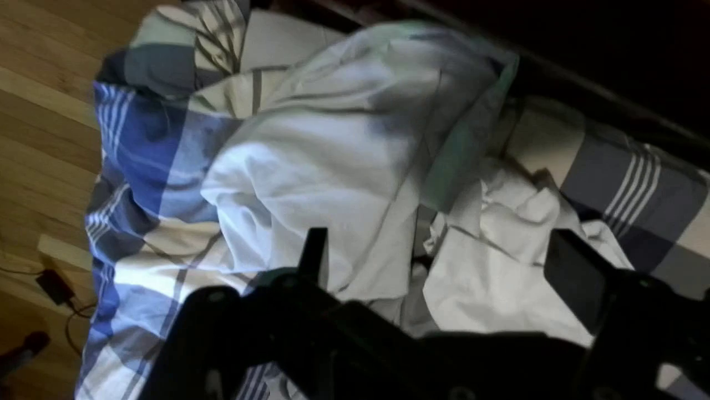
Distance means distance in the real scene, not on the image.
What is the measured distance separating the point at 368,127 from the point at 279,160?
0.09 metres

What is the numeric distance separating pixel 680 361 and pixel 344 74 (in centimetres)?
32.4

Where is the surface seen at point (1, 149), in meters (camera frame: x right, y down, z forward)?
(-1.013, -0.149, 1.162)

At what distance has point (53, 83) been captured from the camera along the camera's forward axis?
1108 millimetres

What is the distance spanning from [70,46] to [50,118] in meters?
0.21

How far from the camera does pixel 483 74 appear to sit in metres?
0.37

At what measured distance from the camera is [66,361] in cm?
134.2

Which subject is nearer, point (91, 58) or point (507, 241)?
point (507, 241)

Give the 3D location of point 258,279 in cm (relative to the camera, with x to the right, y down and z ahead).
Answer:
(-11.0, 8.6, 45.2)

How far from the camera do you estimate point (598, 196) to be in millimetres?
398

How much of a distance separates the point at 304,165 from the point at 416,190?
108 mm

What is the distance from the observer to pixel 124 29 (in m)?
1.06

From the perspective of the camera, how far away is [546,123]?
0.39 m

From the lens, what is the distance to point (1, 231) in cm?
123.0

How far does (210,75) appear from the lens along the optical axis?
42.7 cm

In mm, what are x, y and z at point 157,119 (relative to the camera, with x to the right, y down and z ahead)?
(-197, -82, 402)

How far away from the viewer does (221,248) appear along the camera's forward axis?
46.1 centimetres

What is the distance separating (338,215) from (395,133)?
0.303ft

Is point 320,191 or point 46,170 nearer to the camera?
point 320,191

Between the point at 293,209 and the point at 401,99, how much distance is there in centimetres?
14.3
